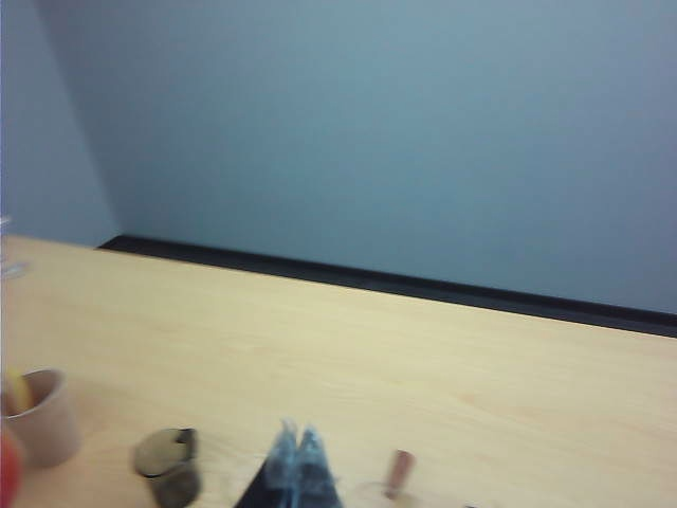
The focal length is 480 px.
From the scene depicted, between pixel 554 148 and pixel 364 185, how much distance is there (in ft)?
2.40

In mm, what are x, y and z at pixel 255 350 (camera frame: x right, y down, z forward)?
(-130, 144, 703)

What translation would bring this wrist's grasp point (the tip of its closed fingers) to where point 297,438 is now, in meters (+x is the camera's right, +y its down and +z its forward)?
(-0.045, 0.176, 0.456)

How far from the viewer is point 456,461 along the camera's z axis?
515 millimetres

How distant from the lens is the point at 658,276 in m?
1.70

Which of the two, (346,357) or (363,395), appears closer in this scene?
(363,395)

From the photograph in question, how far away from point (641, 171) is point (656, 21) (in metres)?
0.45

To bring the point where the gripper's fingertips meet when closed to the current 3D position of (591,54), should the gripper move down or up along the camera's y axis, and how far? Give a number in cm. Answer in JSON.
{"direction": "up", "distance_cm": 63.0}

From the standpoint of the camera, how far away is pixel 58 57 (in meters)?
2.30

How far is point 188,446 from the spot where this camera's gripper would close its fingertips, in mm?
472

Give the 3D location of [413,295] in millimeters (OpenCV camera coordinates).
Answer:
(302, 191, 2116)

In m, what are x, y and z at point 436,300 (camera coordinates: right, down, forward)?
(0.395, 0.205, 2.071)

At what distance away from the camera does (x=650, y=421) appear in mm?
540

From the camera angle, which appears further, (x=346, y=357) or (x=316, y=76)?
(x=316, y=76)

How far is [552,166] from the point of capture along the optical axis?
165.5 centimetres

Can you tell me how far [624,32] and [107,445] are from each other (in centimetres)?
160.9

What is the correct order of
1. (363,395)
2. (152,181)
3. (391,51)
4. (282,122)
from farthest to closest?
(152,181) > (282,122) > (391,51) > (363,395)

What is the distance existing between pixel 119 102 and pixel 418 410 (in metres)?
2.26

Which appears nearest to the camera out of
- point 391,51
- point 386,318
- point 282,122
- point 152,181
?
point 386,318

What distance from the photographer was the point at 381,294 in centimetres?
80.5

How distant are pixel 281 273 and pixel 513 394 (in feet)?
6.11

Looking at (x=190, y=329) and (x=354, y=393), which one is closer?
(x=354, y=393)

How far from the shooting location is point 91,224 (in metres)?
2.66

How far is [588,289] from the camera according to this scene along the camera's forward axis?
1.83 m

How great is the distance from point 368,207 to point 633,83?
1.02m

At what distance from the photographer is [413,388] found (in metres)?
0.61

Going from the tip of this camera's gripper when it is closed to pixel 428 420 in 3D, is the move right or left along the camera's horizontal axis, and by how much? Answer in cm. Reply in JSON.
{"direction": "right", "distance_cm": 10.8}
